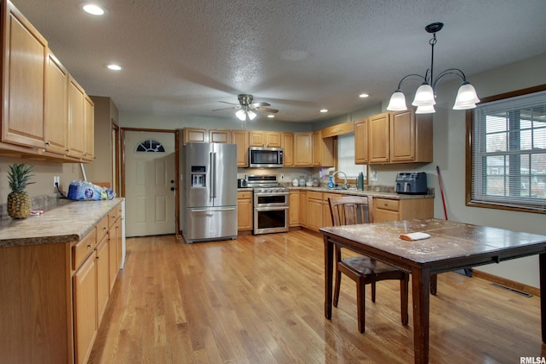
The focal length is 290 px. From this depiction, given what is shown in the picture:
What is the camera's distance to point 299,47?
2639 millimetres

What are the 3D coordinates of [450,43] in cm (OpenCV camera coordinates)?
(155, -121, 256)

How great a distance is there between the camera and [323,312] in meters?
2.46

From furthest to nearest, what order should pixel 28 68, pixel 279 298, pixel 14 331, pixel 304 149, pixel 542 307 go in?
pixel 304 149 > pixel 279 298 > pixel 542 307 > pixel 28 68 > pixel 14 331

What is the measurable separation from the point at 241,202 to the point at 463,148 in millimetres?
3533

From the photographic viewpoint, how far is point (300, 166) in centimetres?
628

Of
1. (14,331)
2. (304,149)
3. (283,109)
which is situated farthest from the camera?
(304,149)

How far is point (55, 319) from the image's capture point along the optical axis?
140 centimetres

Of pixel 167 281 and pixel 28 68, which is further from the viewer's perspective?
pixel 167 281

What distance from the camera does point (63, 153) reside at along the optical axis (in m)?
2.33

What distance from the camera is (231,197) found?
5.16 meters

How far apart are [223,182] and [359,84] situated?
268 cm

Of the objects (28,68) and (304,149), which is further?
(304,149)

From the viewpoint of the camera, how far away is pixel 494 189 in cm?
327

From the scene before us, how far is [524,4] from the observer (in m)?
1.98

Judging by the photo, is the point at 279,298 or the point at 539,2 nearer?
the point at 539,2

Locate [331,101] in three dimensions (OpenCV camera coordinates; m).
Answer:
(0.92, -1.27, 4.61)

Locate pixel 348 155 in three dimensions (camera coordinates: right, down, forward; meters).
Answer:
(1.46, -0.51, 5.72)

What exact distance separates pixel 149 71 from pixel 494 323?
3960mm

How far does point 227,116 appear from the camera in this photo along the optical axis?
578 centimetres

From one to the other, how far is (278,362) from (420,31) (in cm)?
264

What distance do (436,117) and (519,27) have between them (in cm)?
157

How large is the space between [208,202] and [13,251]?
3645mm
